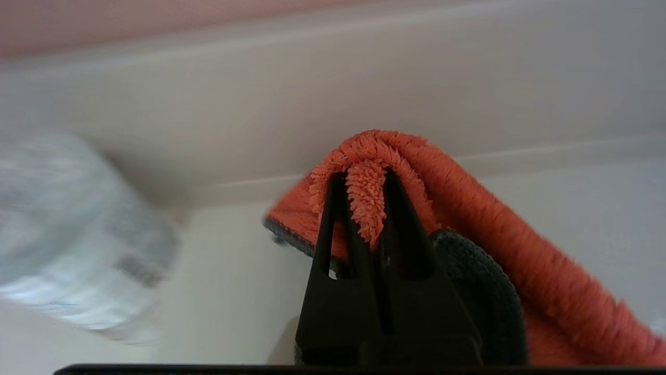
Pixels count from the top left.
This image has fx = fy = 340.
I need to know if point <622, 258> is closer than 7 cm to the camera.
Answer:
No
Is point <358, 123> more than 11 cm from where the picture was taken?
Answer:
Yes
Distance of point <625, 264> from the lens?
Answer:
Close to 16.4 cm.
